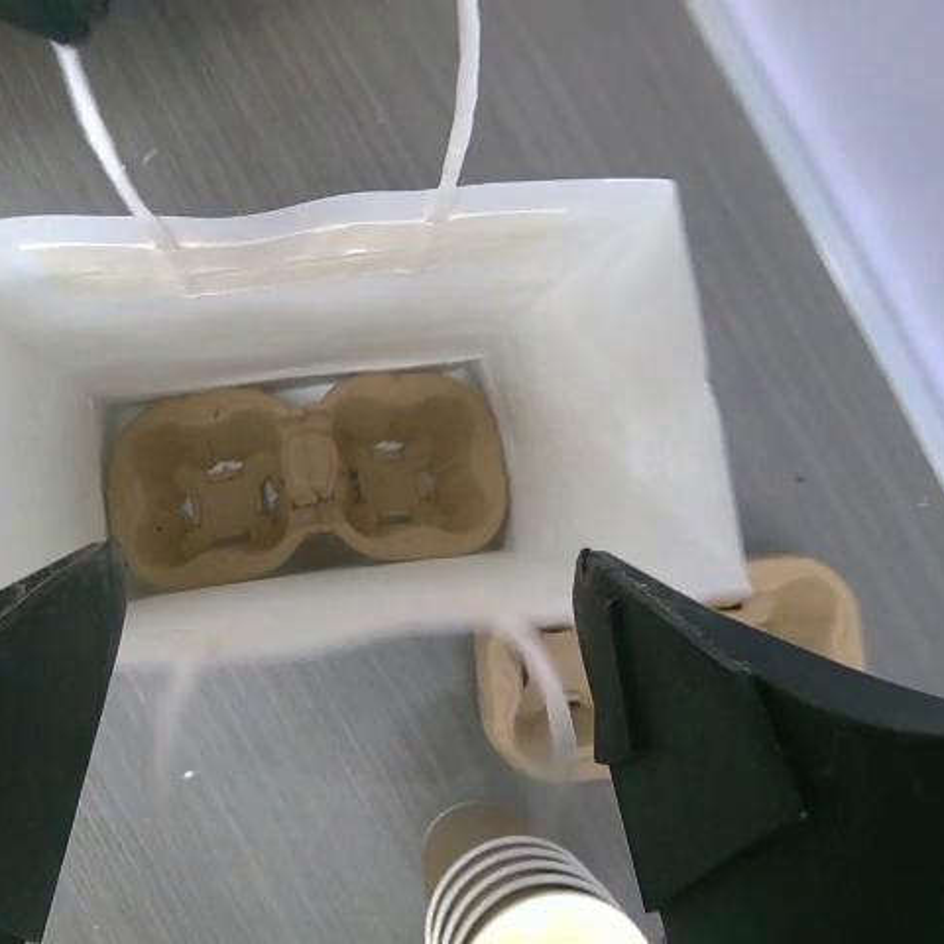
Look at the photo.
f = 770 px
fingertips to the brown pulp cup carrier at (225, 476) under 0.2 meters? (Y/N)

N.

